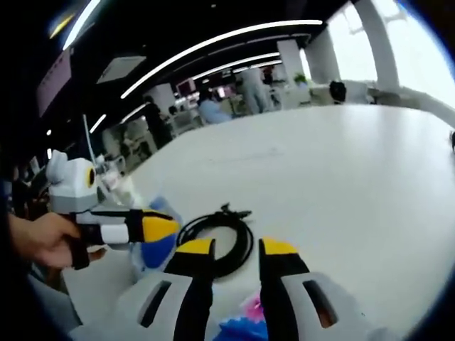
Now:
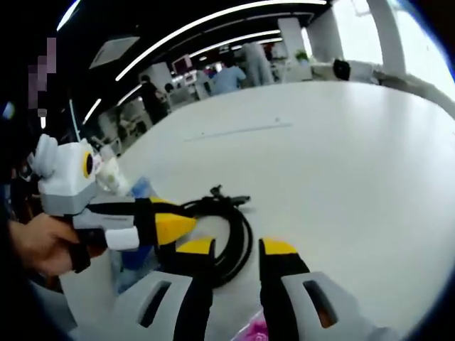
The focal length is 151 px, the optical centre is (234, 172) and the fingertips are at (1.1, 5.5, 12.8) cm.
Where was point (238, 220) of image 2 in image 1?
[243, 230]
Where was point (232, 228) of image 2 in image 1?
[238, 236]
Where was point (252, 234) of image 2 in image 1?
[253, 239]
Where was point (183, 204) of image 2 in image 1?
[197, 218]
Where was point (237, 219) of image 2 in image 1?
[243, 229]
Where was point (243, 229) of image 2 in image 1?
[247, 237]
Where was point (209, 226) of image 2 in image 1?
[218, 234]
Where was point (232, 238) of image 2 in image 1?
[239, 241]
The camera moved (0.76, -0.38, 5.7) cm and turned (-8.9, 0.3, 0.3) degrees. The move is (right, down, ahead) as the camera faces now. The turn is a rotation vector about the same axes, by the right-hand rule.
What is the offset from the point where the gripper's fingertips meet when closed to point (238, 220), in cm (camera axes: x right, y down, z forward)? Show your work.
In image 1: (243, 230)
Lens distortion: small
Without the rotation = (243, 230) rotated by (8.9, -0.3, -0.3) degrees = (242, 204)
Shift in y = 204 - 220 = -16 px
Pixels from centre = 204 - 172 = 32 px
Depth = (focal length * move down - pixels from centre * move ahead) / shift = (151 * (-0.38) - 32 * 5.7) / (-16) = (-57.38 - 182.4) / (-16) = -239.78 / (-16) = 15.0 cm
Right of the camera: about 0.4 cm
Down from the camera: about 4.9 cm
From the fingertips = (right, down, depth) - fingertips = (0.4, 4.9, 15.0) - (1.1, 5.5, 12.8) = (-0.7, -0.6, 2.2) cm
Would closing now pinch that exact spot? no
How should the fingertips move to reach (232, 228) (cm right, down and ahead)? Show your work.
In image 1: (238, 236)
Lens distortion: too large to triangulate
Depth: about 14.5 cm
Right of the camera: about -0.3 cm
Down from the camera: about 5.6 cm
From the fingertips = (right, down, depth) - fingertips = (-0.3, 5.6, 14.5) - (1.1, 5.5, 12.8) = (-1.4, 0.1, 1.7) cm
Would closing now pinch that exact spot? no
